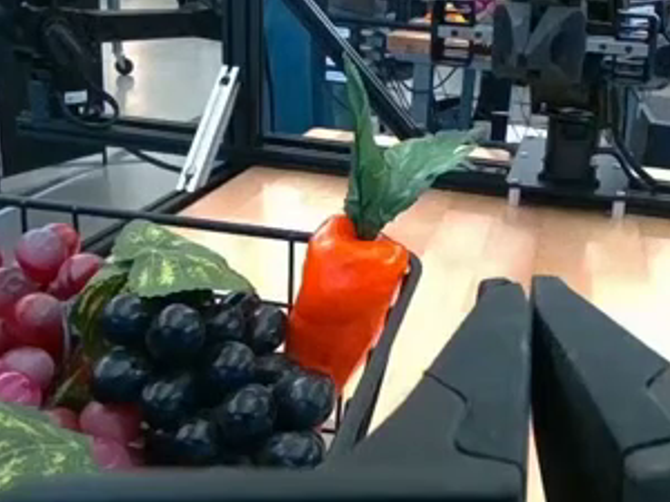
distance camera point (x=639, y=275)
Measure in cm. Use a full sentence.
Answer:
The distance between the lens and point (x=639, y=275) is 57.9 centimetres.
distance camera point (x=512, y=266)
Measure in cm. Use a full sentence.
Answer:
The distance between the lens and point (x=512, y=266) is 59.1 centimetres.
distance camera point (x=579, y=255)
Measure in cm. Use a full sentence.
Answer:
The distance between the lens and point (x=579, y=255) is 62.0 centimetres.
